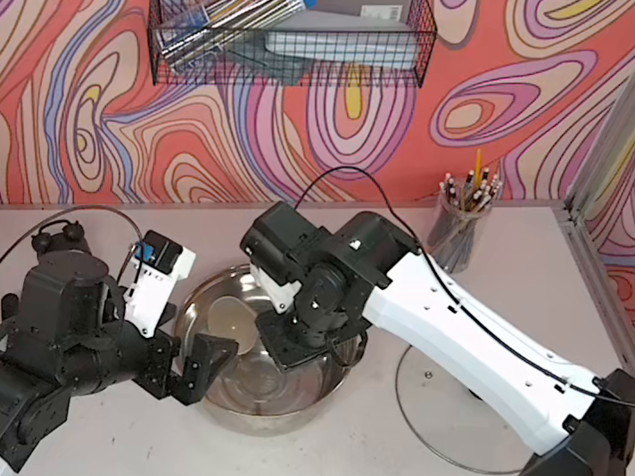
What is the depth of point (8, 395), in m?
0.476
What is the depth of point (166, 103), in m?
1.100
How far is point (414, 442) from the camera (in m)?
0.935
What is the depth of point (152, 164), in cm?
119.2
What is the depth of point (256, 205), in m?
1.268
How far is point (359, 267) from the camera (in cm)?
54.1
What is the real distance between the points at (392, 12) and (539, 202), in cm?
56.9
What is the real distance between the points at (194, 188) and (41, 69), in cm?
34.5
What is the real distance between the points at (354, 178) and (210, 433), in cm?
55.8
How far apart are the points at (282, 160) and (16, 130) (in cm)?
47.1
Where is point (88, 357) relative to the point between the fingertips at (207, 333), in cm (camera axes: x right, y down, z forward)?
-9.6, 0.7, -13.7
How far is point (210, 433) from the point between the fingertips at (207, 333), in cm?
28.7
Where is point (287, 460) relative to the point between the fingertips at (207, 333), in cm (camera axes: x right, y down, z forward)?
10.3, 19.9, 21.5
